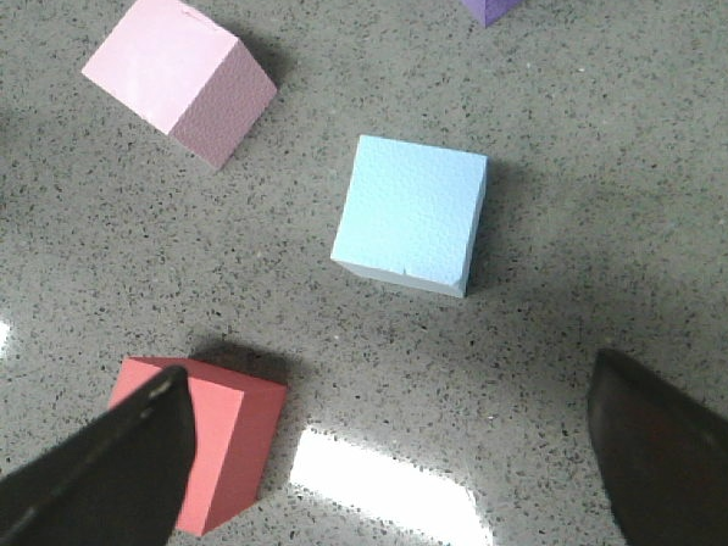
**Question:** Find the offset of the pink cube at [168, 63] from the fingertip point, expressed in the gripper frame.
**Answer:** 11.3 centimetres to the left, 4.7 centimetres up and 21.2 centimetres forward

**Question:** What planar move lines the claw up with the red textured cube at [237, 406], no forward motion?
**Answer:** 6.9 centimetres to the left and 8.9 centimetres down

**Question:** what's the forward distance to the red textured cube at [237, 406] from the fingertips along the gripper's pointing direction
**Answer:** 12.1 centimetres

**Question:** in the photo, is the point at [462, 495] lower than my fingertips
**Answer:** yes

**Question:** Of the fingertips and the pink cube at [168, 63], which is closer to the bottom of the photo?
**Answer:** the fingertips

